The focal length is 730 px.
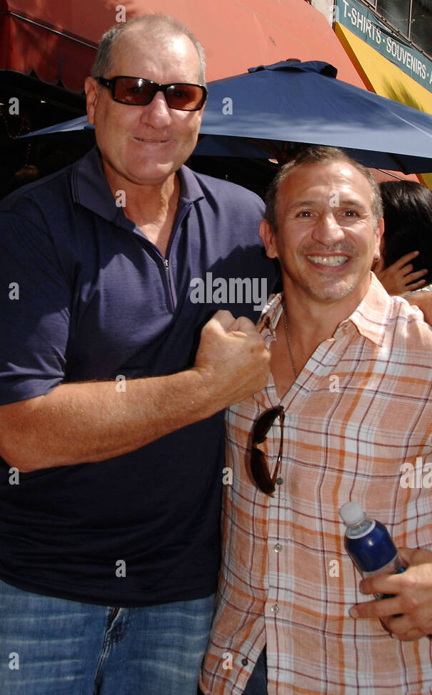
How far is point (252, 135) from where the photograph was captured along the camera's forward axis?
3.36 metres

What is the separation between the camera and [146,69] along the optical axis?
196 cm

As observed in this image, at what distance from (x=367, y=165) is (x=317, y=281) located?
3182 millimetres

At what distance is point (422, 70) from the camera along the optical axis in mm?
12645

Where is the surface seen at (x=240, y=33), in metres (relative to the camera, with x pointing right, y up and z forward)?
(0.21, 2.79, 6.35)

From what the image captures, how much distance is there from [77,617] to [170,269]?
0.92m

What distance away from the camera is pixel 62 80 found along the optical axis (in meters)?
4.44

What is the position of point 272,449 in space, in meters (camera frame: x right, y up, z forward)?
(0.15, -0.27, 1.92)

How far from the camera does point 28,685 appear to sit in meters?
1.81

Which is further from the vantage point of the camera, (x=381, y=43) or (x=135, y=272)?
(x=381, y=43)

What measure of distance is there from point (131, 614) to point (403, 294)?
5.93ft

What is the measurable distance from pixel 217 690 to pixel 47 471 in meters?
0.74

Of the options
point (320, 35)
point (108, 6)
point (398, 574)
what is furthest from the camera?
point (320, 35)

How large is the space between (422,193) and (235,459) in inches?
74.2

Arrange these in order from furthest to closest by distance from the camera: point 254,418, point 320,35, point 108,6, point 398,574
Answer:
point 320,35, point 108,6, point 254,418, point 398,574

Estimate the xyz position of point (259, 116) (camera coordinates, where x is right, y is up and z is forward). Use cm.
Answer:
(22, 118, 367)

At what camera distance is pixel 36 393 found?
1.67 metres

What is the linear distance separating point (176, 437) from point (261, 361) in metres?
0.33

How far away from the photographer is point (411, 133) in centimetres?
355

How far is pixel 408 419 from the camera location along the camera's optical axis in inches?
71.2

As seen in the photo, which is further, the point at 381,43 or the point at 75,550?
the point at 381,43

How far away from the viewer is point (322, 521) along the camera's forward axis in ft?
6.00

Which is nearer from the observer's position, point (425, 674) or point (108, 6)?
point (425, 674)
